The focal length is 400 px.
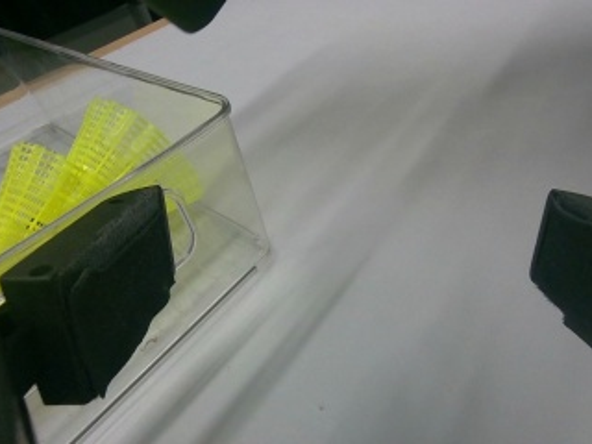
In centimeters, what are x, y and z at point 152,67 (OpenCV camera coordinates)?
(-13.6, -14.7, 39.2)

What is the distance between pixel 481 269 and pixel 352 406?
7.8 cm

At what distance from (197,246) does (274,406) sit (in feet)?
0.212

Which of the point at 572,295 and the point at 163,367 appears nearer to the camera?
the point at 572,295

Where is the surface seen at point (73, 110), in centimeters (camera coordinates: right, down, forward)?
(-14.2, -7.2, 26.6)

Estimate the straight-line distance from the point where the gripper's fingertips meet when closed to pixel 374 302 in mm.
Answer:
63

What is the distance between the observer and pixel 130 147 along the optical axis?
6.90 inches

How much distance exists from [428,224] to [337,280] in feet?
0.172

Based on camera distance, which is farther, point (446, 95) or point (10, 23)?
point (10, 23)

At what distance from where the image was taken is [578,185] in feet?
0.613

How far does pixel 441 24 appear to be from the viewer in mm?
354

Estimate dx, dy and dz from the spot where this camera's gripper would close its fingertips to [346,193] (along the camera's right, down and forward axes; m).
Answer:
(0.010, -0.017, 0.103)

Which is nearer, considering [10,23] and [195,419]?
[195,419]

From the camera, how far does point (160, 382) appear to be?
0.156 metres

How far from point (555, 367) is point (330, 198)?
12.5 centimetres

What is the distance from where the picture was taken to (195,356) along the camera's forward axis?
0.529 feet

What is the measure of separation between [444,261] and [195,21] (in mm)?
137

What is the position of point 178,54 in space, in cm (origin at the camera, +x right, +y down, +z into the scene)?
(-11.5, -16.6, 40.5)

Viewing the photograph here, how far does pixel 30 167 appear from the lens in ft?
0.570

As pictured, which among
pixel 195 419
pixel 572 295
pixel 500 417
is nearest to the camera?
pixel 572 295

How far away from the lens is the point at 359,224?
0.196 m

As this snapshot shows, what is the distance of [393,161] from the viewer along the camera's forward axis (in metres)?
0.225

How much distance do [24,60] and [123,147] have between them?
0.148 meters

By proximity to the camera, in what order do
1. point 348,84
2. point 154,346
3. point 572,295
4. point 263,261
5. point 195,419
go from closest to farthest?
point 572,295, point 195,419, point 154,346, point 263,261, point 348,84

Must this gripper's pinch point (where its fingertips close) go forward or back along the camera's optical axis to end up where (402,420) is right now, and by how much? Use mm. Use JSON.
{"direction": "forward", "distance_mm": 18}

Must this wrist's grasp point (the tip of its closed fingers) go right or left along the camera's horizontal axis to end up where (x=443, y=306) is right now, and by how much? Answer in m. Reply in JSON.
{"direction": "right", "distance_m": 0.041}

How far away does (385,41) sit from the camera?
0.346 meters
